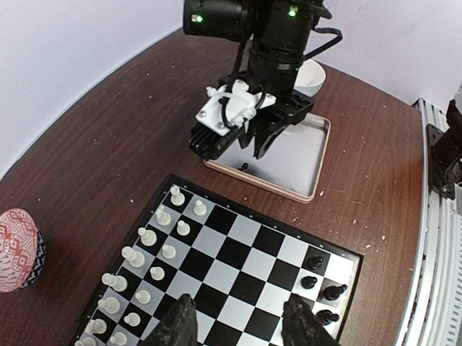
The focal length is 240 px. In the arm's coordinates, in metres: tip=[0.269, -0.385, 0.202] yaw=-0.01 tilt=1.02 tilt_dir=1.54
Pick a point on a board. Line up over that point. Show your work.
Board: pixel (240, 262)
Where the gripper would land: (234, 316)
Offset right in the picture ≈ 0.004 m
Offset up in the picture ≈ 0.063 m
Picture right, in the arm's axes = (cos(yaw), sin(yaw)) = (cos(-0.01), sin(-0.01)) = (1.000, -0.010)
Picture up, in the arm's axes = (-sin(yaw), cos(yaw)) = (0.010, 1.000)
Move = offset right · picture right + offset up · picture up = 0.004 · (1.000, -0.010) + 0.063 · (0.010, 1.000) = (0.005, 0.063) m
Target = tip + move = (0.269, -0.385) + (0.005, 0.063) = (0.274, -0.322) m
Distance to move = √(0.005² + 0.063²) = 0.063 m
Already lined up (within 0.02 m)? 0.063 ≥ 0.02, so no
